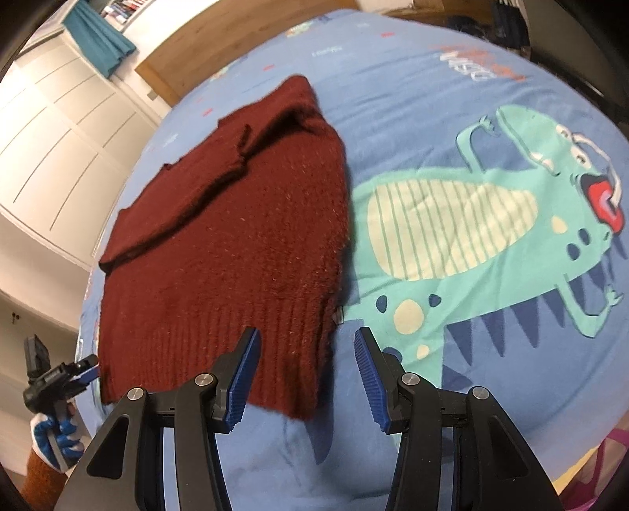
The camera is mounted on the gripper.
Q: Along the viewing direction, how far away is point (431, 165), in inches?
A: 6.4 inches
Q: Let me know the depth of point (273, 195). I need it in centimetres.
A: 20.7 centimetres
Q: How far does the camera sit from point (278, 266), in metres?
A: 0.170 metres
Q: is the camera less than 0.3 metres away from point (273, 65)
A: No
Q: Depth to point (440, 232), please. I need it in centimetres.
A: 14.3 centimetres
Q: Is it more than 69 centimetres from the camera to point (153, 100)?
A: Yes
